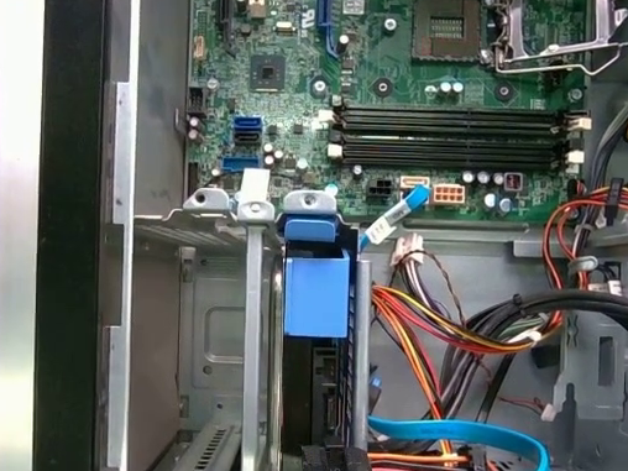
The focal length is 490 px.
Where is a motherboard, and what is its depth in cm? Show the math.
Location: (356, 87)
Opposite edges: (190, 95), (583, 100)
Span in pixels = sqrt((583 - 190)^2 + (100 - 95)^2) = 393 px
Real span: about 24.3 cm
Depth = focal length * real span / span in pixels = 490 * 24.3 / 393 = 30.3 cm
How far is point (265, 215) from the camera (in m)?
0.16
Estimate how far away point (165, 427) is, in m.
0.27
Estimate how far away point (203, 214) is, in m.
0.17
